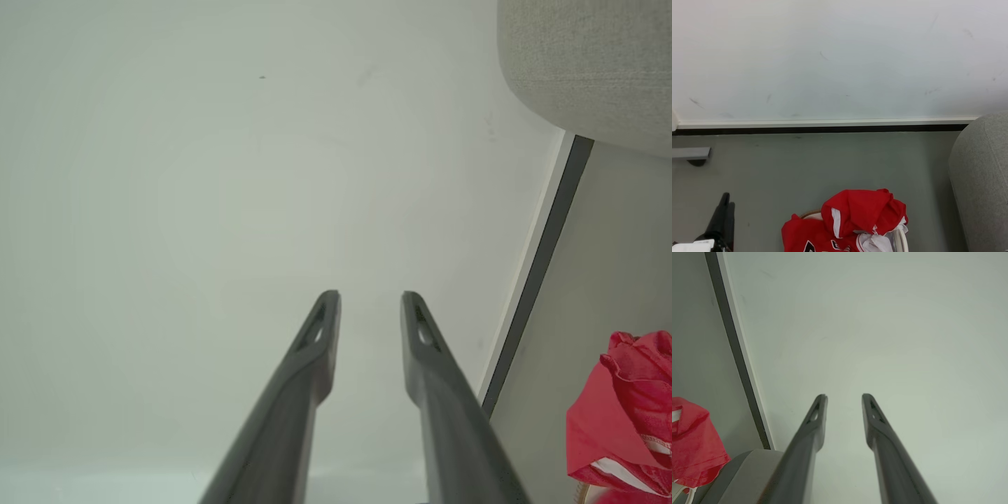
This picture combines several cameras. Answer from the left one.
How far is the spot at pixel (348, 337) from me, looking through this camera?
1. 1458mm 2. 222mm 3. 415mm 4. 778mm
4
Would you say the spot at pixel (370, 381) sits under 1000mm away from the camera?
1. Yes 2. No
1
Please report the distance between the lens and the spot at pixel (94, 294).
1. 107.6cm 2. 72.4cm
2
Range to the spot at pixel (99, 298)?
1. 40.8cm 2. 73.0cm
2
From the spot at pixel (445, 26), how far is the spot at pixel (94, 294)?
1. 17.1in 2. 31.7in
2
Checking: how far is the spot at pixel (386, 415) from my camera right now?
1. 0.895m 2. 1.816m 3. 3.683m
1
